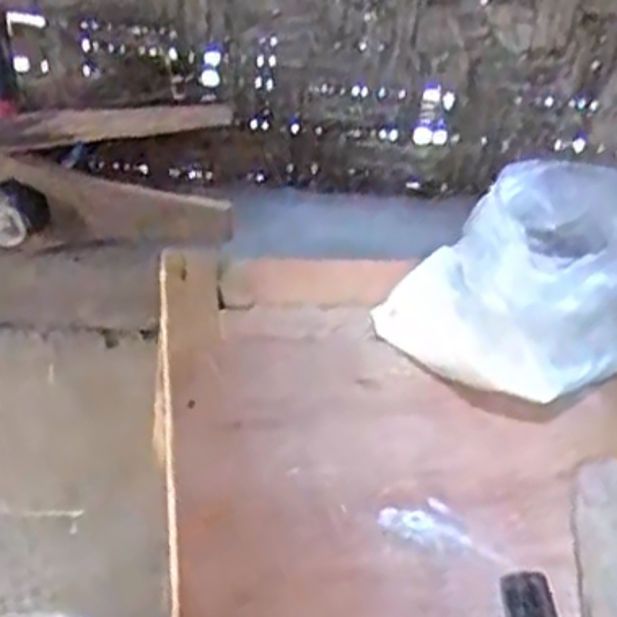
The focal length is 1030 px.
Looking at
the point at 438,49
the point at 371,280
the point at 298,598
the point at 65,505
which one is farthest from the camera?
the point at 65,505

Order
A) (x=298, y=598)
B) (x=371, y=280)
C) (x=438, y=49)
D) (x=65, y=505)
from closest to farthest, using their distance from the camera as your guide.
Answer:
1. (x=298, y=598)
2. (x=371, y=280)
3. (x=438, y=49)
4. (x=65, y=505)

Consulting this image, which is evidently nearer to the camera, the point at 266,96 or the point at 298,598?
the point at 298,598

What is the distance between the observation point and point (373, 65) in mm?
752

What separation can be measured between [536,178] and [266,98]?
0.290 metres

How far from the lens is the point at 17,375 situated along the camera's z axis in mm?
764

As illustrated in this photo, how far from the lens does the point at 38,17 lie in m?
0.713

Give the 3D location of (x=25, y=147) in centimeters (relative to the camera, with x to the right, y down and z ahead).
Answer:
(-18.3, -10.4, 66.3)

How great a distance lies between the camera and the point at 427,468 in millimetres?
475

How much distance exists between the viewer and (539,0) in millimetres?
728

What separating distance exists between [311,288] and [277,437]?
103 mm

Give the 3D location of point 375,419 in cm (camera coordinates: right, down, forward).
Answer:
(3.2, 5.3, 49.2)

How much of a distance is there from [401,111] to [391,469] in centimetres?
38.1

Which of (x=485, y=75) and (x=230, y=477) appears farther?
(x=485, y=75)

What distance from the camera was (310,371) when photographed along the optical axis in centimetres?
50.4

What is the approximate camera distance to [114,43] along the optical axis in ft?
2.394

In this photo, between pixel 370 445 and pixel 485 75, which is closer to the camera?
pixel 370 445

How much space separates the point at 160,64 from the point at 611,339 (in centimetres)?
38.2

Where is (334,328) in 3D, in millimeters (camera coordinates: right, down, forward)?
(13, 10, 530)

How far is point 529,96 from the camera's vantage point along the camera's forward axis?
0.776 meters

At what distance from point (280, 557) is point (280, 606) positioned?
23mm

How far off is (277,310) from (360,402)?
0.071 meters

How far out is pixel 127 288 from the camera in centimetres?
72.2
